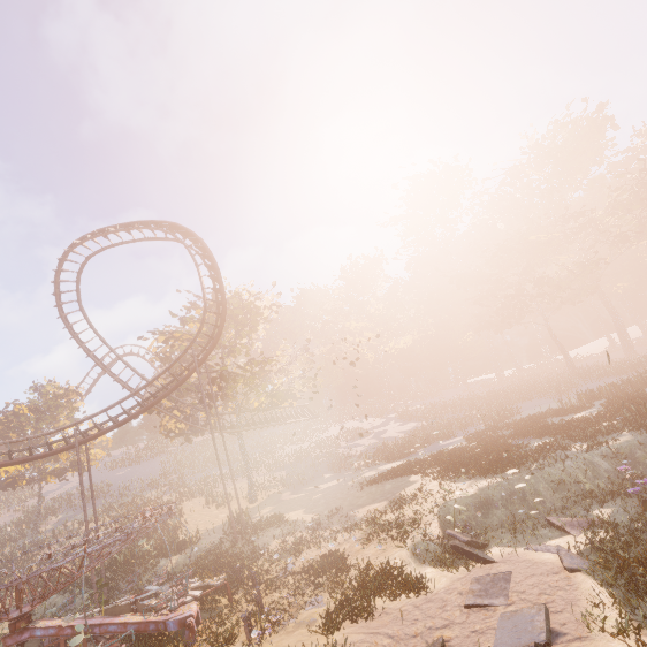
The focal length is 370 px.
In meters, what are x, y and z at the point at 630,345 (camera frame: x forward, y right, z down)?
(53.93, 43.31, 3.26)

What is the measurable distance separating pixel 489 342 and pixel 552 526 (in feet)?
192

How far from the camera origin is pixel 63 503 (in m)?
46.5

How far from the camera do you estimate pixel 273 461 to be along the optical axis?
1834 inches

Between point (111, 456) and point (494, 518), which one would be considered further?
point (111, 456)

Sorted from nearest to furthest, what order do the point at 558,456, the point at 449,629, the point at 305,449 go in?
the point at 449,629 < the point at 558,456 < the point at 305,449

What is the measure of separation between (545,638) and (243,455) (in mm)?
29951

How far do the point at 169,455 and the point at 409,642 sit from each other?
6328 cm

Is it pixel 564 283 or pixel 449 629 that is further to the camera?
pixel 564 283

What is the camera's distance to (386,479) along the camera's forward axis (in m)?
24.2

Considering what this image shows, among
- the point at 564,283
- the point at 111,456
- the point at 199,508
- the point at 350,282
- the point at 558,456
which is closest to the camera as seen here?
the point at 558,456

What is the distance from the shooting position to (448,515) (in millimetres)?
14166

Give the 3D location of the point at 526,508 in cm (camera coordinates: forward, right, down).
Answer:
(1357, 731, 670)

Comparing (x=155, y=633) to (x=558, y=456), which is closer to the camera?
(x=155, y=633)

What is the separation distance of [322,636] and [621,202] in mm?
59791

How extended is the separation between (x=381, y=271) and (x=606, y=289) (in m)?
47.0

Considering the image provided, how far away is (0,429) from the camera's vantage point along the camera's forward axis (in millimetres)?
36471

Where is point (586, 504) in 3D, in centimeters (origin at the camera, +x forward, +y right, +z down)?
(1303, 904, 628)

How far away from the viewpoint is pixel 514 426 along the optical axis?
2814 centimetres

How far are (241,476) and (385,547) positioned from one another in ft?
102

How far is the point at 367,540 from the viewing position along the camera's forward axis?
49.1 ft

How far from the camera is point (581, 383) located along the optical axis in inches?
1716

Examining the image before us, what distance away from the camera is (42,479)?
36.1m
